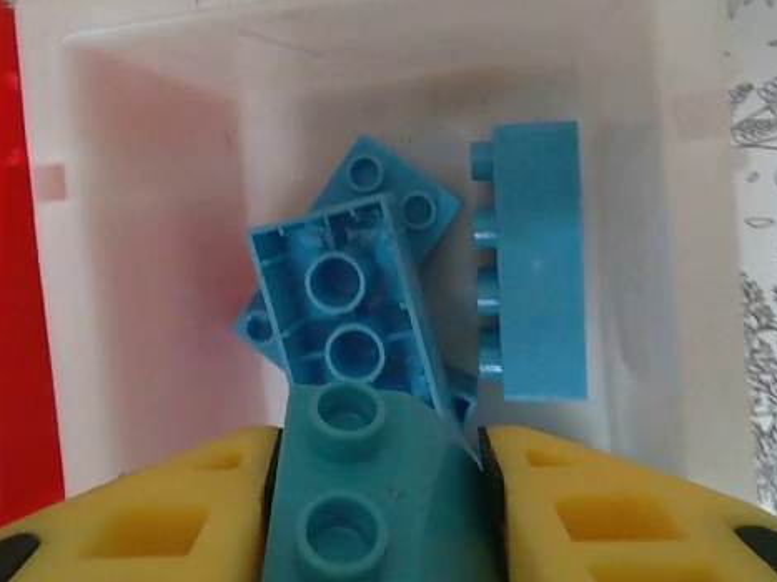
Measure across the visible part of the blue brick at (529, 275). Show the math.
Actual size ≈ 6.3 cm
Edges: (524, 125), (534, 399)
Apparent size = sqrt((534 - 524)^2 + (399 - 125)^2) = 274 px
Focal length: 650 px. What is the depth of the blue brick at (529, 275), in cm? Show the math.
Distance from the camera = focal length * actual size / apparent size = 650 * 6.3 / 274 = 14.9 cm
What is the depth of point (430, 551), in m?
0.067
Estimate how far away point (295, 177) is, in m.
0.188
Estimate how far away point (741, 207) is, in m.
0.170
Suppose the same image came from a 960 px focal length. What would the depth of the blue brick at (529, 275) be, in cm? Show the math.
Distance from the camera = focal length * actual size / apparent size = 960 * 6.3 / 274 = 22.1 cm
